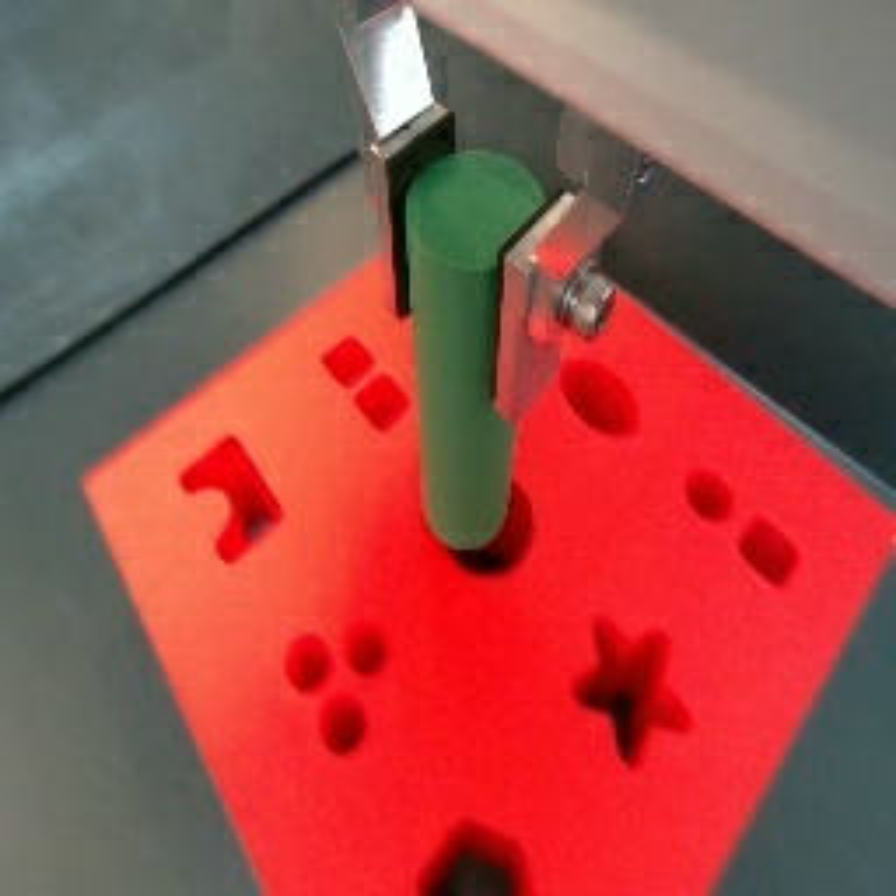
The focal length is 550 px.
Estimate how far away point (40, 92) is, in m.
0.319
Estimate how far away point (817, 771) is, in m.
0.211
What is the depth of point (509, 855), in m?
0.165
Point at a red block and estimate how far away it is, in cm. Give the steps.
Position in the image: (607, 694)
Opposite edges: (127, 581), (873, 581)
Span in pixels = 873 - 127 = 746 px
True span ≈ 27.0 cm
Depth = focal length * true span / span in pixels = 550 * 27.0 / 746 = 19.9 cm
